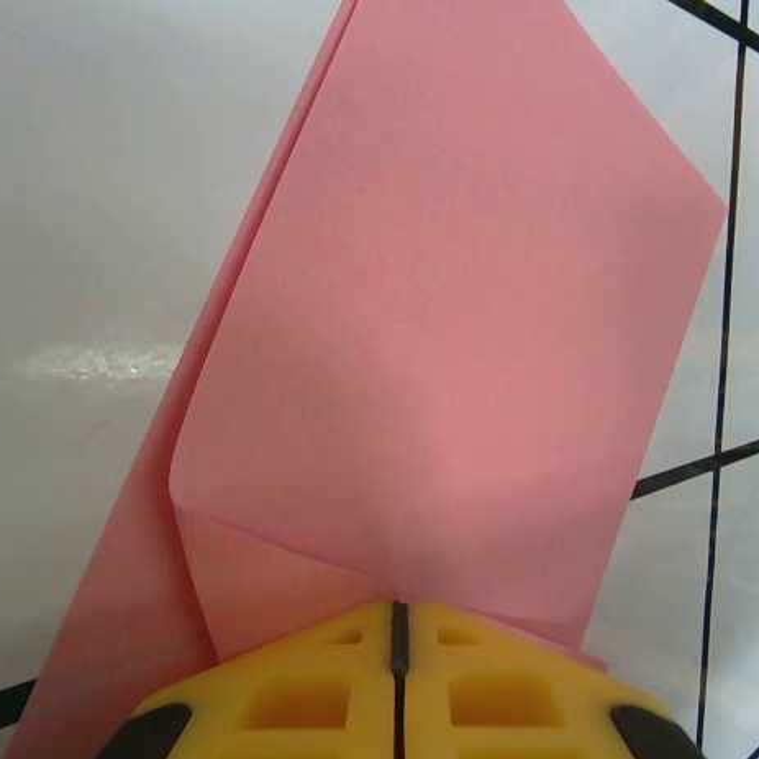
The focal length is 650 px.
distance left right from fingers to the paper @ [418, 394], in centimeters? From here, 0.3 cm right.
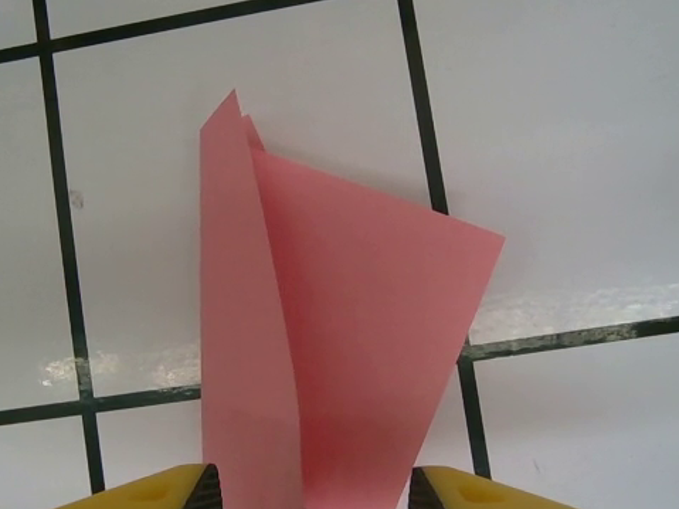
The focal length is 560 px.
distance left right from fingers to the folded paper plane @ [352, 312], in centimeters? From here, 1.0 cm right.
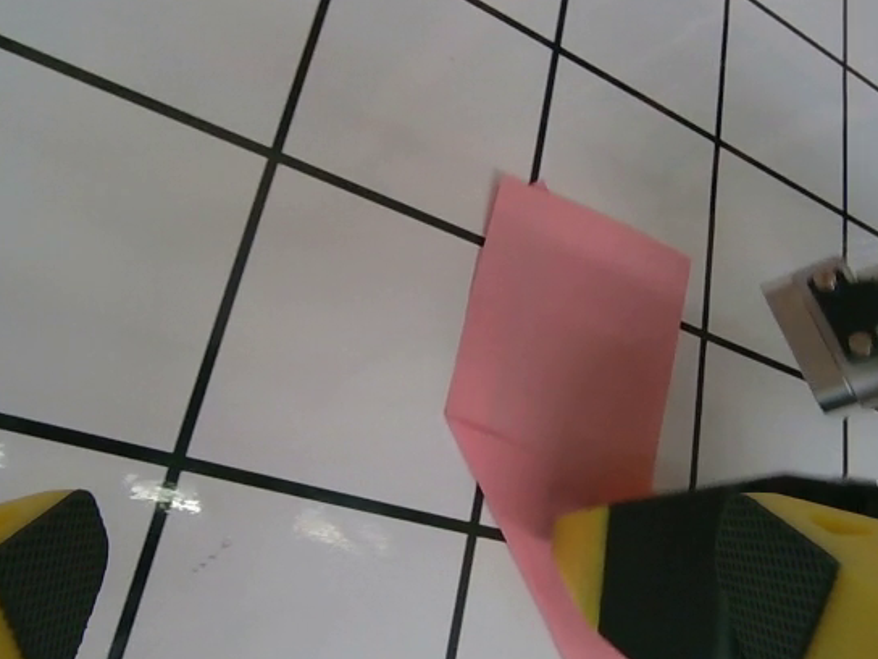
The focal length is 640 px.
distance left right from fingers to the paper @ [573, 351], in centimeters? From here, 6.4 cm right.
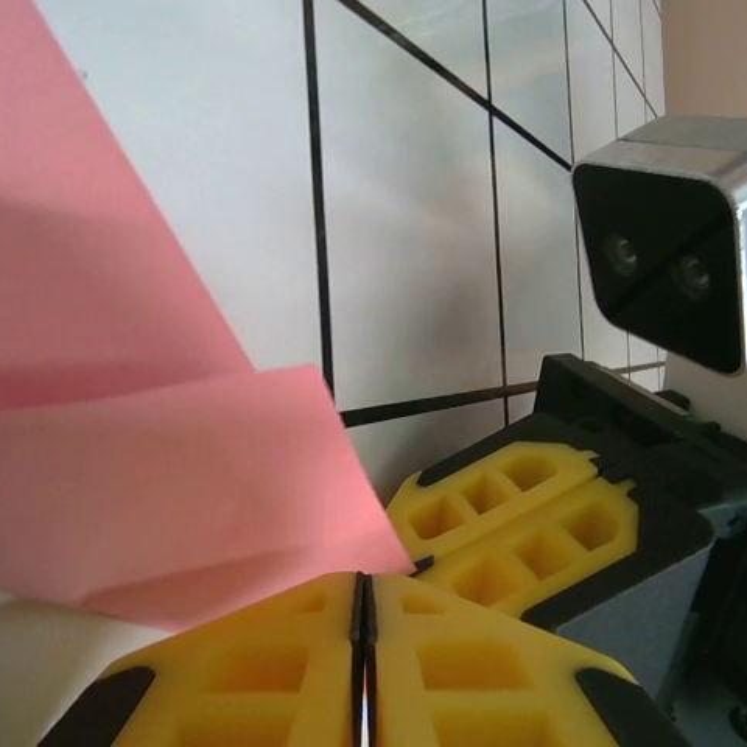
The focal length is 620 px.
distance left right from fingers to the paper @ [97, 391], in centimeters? From here, 3.9 cm left.
